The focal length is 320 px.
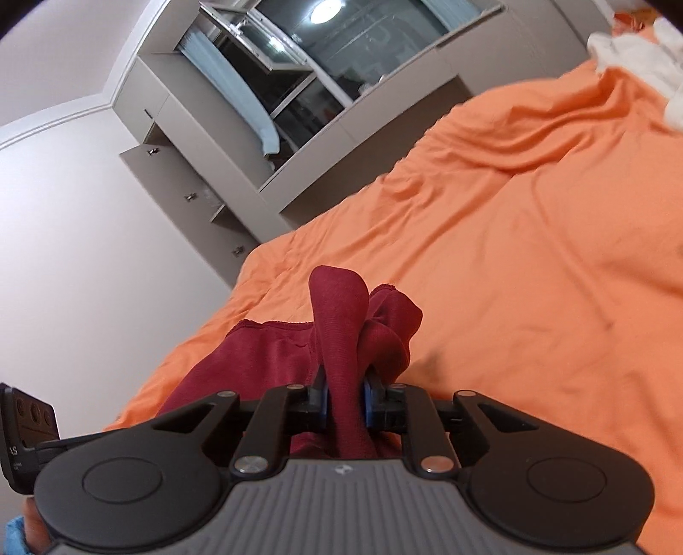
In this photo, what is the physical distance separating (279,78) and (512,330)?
2.407 metres

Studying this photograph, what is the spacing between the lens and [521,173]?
1.749ft

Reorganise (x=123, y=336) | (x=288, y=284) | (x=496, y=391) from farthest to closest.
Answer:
(x=123, y=336) → (x=288, y=284) → (x=496, y=391)

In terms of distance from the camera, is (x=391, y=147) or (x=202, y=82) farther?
(x=202, y=82)

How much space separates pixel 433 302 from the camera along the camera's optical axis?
0.408 metres

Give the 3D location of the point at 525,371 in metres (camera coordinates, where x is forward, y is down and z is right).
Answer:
(0.227, 0.060, 0.148)

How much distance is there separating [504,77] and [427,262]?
1.359 m

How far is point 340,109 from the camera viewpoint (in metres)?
2.114

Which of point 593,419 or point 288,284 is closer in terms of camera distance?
point 593,419

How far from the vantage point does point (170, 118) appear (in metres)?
1.715

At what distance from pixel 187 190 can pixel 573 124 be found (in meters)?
2.390

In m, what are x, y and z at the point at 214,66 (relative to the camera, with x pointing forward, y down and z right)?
(1.797, -1.772, -1.007)

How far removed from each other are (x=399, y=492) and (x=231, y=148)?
2.222 metres

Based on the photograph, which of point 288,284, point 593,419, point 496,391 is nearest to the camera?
point 593,419

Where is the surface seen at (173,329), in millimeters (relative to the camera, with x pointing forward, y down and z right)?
(1716, 194, -1047)

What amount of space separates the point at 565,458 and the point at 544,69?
177.5cm

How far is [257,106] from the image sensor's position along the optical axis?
191.0 cm

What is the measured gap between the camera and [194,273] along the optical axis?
1.953m

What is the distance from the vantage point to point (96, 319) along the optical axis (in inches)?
53.18

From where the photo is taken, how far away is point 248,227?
2076 millimetres

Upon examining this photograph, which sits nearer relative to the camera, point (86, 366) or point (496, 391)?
point (496, 391)

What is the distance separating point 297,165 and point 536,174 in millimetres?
1540

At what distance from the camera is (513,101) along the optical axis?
19.97 inches
